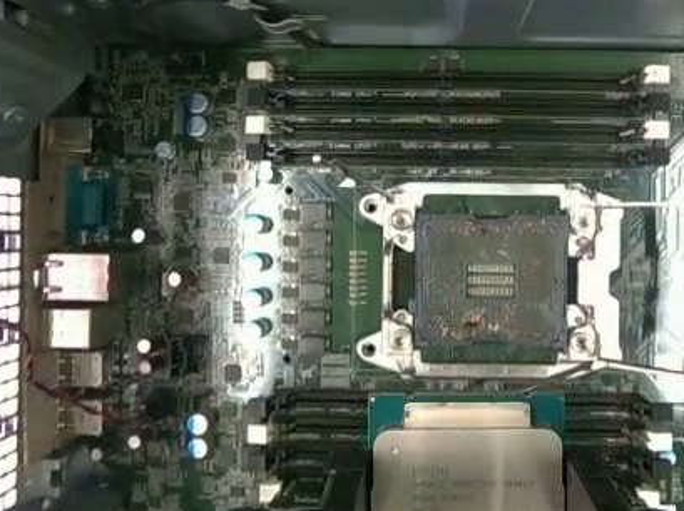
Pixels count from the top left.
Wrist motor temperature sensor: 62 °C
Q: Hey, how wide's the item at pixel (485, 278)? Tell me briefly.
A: The item at pixel (485, 278) is roughly 3.4 inches across.
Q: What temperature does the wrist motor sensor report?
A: The wrist motor sensor reports 62 °C.
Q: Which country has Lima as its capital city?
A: Lima is the capital city of Peru.
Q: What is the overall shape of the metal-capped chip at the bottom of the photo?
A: Roughly square or rectangular
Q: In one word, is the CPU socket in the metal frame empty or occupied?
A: Empty
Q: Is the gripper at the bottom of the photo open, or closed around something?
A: Closed around a chip
